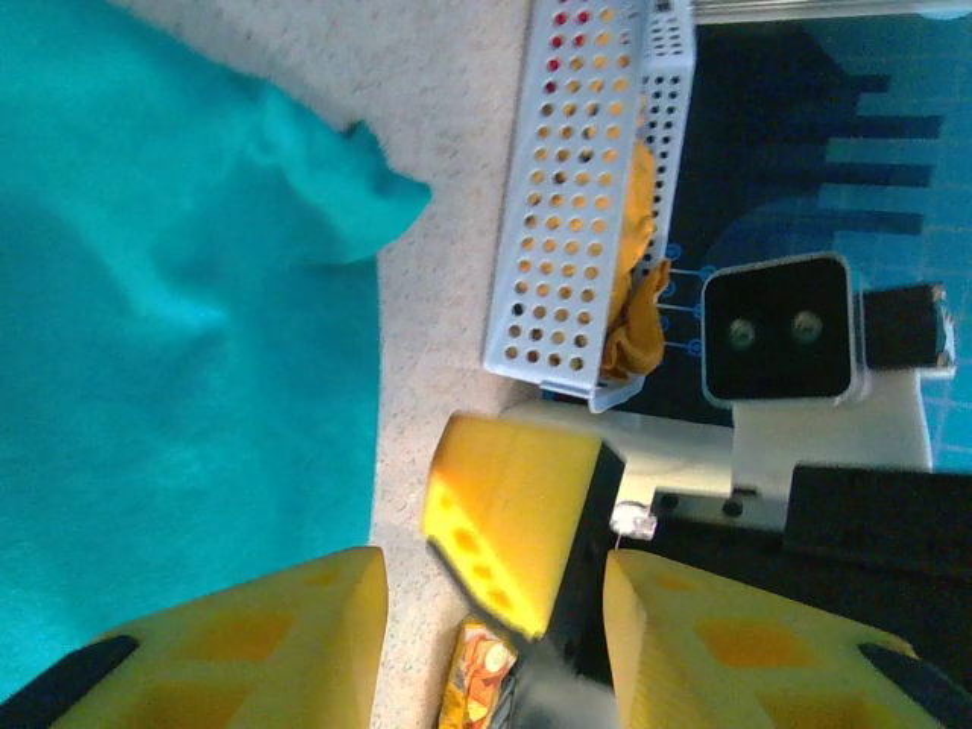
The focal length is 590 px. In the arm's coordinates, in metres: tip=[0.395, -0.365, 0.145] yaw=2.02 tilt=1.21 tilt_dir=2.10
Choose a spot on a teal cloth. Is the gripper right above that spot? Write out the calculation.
Teal cloth: at (193, 231)
Spot straight below the gripper: (11, 441)
Error right in the image: about 0.063 m
Error up in the image: about 0.038 m
Image right, in the arm's axes = (cos(yaw), sin(yaw)) = (cos(2.02), sin(2.02)) = (-0.434, 0.901)
Image up, in the arm's axes = (-sin(yaw), cos(yaw)) = (-0.901, -0.434)
Move = error right * image right + error up * image up = 0.063 * (-0.434, 0.901) + 0.038 * (-0.901, -0.434) = (-0.062, 0.040) m
Goal = tip + move = (0.395, -0.365) + (-0.062, 0.040) = (0.333, -0.325) m
Distance to move = sqrt((-0.062)^2 + 0.040^2) = 0.074 m
Lined up (within 0.02 m)? 0.074 >= 0.02, so no
